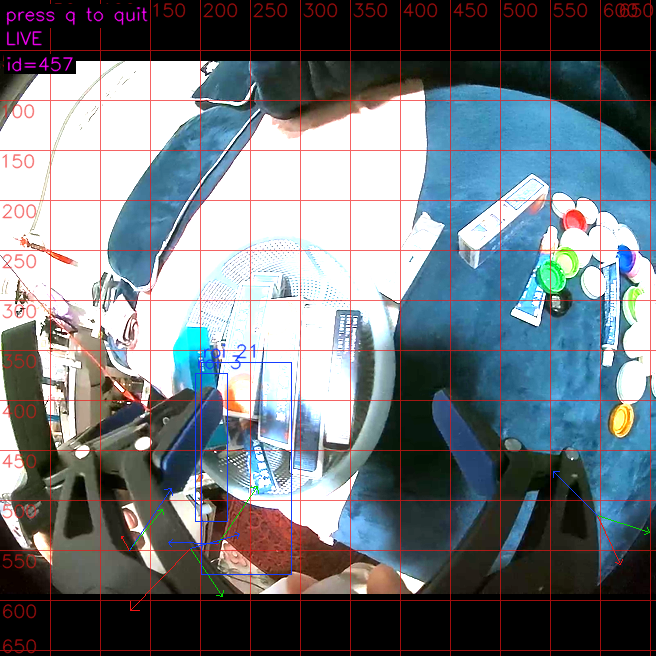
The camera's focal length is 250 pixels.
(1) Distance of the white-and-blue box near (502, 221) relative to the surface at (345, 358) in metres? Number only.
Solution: 0.183
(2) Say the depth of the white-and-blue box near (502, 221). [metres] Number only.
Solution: 0.170
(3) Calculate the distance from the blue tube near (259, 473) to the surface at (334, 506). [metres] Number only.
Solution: 0.092
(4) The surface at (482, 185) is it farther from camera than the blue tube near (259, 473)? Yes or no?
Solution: Yes
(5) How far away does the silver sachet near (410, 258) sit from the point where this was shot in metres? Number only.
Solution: 0.212
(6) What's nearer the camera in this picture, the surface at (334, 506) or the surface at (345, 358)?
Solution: surface at (345, 358)
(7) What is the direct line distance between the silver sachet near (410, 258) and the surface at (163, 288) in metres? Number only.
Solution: 0.464
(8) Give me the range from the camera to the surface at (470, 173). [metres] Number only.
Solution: 0.230
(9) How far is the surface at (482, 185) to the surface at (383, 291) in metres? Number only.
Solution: 0.188
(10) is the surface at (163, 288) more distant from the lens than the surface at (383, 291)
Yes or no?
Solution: Yes
